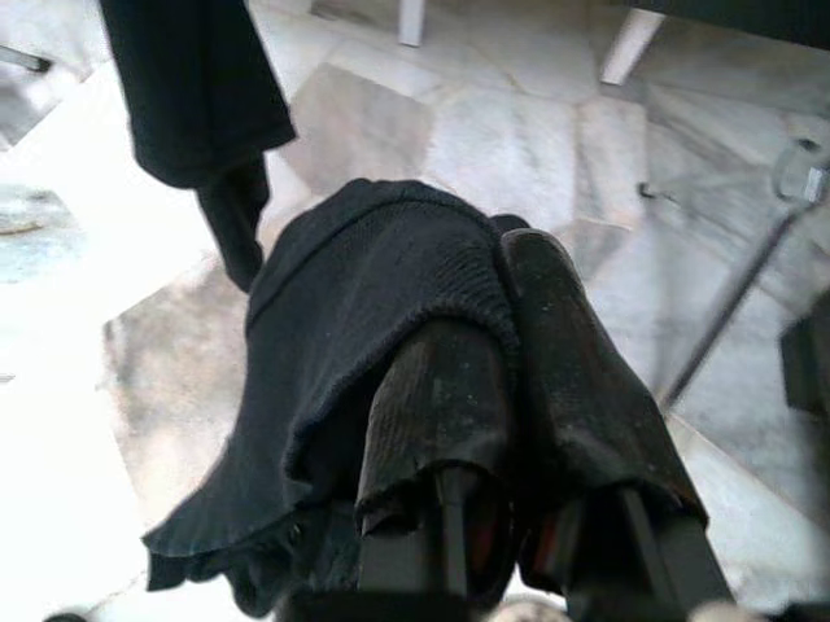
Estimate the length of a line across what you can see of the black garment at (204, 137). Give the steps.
Physical size ~ 10.8 cm
Edges: (135, 154), (289, 118)
Size in pixels = sqrt((289 - 135)**2 + (154 - 118)**2) = 158 px
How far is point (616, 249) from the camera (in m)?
0.865
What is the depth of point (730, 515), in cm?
71.1
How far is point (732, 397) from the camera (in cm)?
78.4
